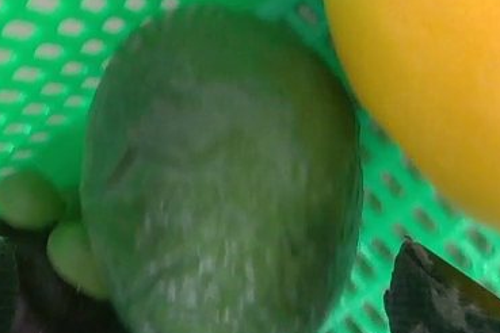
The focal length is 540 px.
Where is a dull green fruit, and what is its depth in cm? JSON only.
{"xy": [218, 188], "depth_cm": 9.0}
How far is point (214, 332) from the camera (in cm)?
9.4
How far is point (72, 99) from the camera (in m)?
0.13
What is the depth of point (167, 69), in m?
0.10
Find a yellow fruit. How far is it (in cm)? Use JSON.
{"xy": [489, 12], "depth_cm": 7.9}
